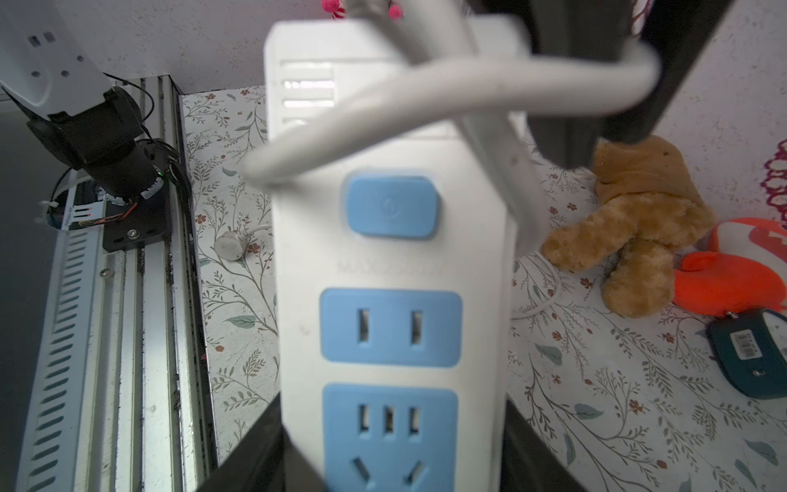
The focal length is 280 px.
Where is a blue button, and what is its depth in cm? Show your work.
Position in the image: (392, 203)
Edges: (346, 204), (438, 208)
Span in the image = √((438 − 346)² + (208 − 204)²) = 92 px
Real span ≈ 2.1 cm
Distance = focal length × real span ÷ span in the image = 280 × 2.1 ÷ 92 = 6.4 cm
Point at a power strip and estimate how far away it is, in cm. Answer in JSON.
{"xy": [394, 236], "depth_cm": 6.2}
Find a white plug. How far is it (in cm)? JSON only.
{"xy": [230, 244], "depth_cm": 34.4}
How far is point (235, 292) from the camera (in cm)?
33.5
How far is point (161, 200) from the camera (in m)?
0.38
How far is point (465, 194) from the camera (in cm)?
6.2
